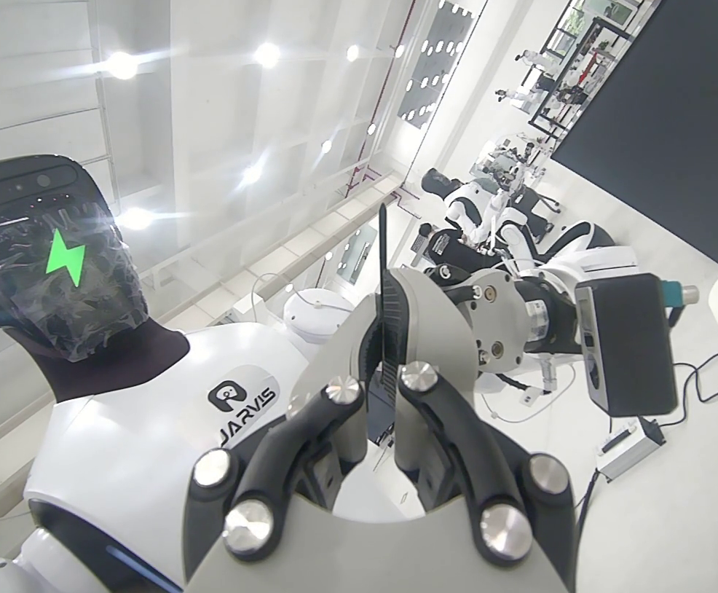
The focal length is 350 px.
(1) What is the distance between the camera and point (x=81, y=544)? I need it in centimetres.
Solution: 29.1 cm.
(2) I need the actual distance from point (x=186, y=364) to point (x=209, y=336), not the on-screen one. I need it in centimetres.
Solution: 5.7 cm.
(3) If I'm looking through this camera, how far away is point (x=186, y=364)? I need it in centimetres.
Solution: 39.0 cm.
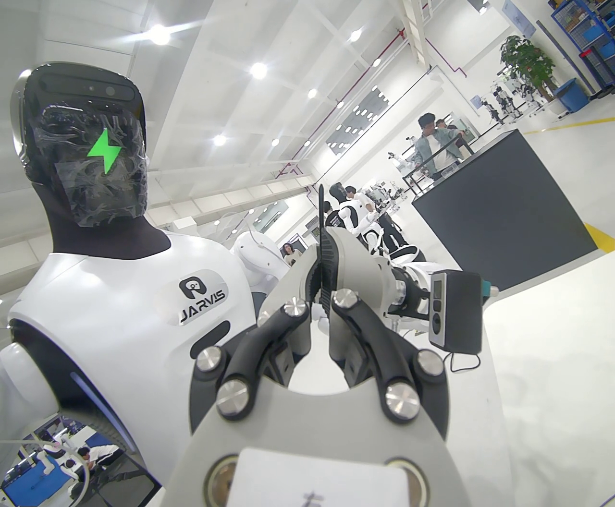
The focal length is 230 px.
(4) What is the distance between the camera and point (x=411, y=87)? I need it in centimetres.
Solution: 598.4 cm.
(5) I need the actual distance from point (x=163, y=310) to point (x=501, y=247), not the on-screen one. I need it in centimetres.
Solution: 177.0 cm.
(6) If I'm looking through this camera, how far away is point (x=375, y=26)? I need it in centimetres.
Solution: 487.5 cm.
